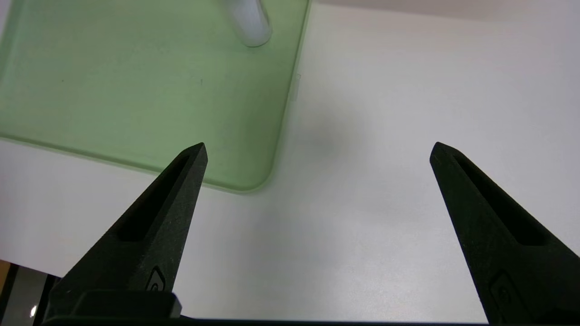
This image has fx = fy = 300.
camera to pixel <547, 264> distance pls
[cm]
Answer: 6.4 cm
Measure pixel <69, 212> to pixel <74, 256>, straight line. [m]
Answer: 0.052 m
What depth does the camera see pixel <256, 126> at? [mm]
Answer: 325 mm
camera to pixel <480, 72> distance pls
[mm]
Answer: 301 mm
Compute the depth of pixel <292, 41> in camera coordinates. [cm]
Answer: 32.9 cm
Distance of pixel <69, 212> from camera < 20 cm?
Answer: No
